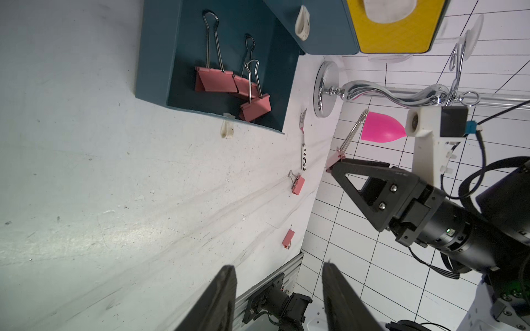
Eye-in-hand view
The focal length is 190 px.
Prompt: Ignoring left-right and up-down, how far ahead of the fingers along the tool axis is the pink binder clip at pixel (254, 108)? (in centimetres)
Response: around 23.1 centimetres

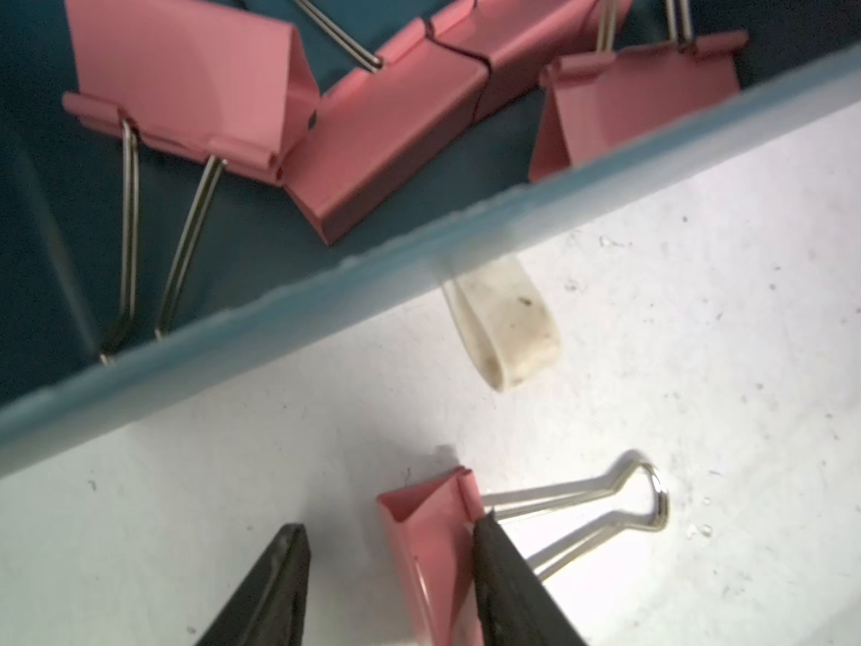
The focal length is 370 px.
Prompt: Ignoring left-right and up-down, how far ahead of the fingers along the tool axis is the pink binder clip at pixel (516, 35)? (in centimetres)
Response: around 4.1 centimetres

